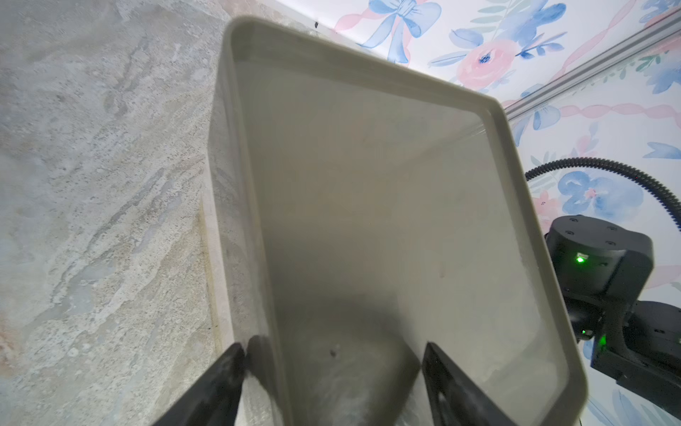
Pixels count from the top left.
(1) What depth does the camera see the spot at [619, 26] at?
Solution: about 495 mm
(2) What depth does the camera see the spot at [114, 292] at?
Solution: about 202 mm
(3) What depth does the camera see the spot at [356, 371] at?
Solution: about 88 mm
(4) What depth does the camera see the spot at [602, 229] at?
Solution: about 226 mm
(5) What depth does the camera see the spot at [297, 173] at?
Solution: about 90 mm
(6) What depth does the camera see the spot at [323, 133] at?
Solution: about 99 mm
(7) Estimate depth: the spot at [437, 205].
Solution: about 126 mm
